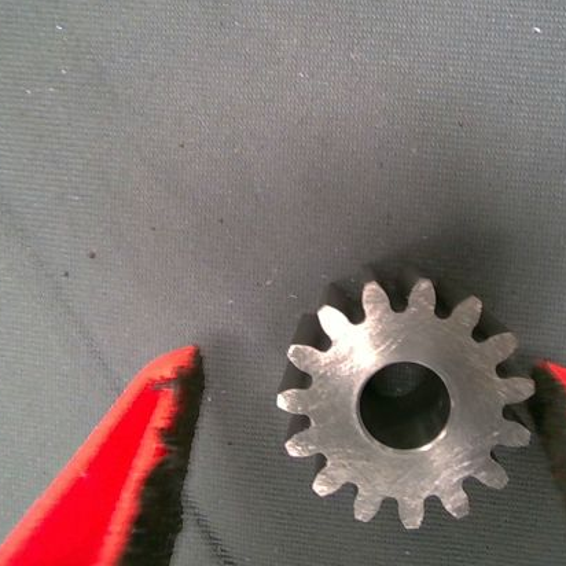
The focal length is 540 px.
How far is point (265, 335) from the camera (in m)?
0.108
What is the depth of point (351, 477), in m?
0.084
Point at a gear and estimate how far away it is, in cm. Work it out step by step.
Location: (414, 456)
Opposite edges: (391, 496), (425, 279)
Size in pixels = √((425 − 391)² + (496 − 279)²) = 220 px
Real size ≈ 3.5 cm
Depth = focal length × real size / size in pixels = 540 × 3.5 / 220 = 8.6 cm
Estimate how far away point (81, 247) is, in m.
0.108
